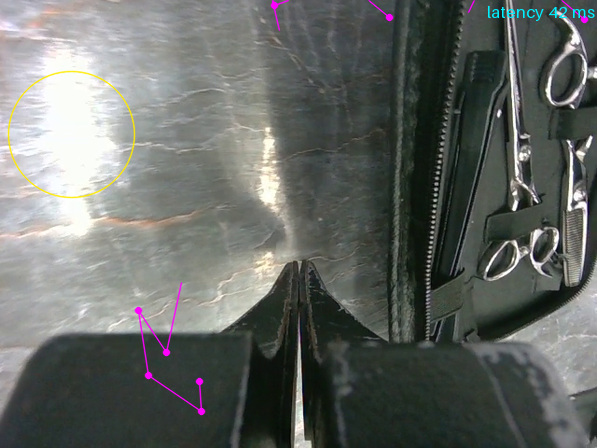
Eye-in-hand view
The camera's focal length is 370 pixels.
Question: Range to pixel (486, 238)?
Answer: 20.3 cm

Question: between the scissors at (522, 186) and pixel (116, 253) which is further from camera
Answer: the scissors at (522, 186)

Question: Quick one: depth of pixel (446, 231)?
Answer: 15.6 cm

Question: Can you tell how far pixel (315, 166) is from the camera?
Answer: 15.3 cm

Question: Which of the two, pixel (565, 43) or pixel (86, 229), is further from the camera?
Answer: pixel (565, 43)

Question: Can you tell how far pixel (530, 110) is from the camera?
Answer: 18.4 cm

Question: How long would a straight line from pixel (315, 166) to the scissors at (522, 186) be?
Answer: 12.5 cm

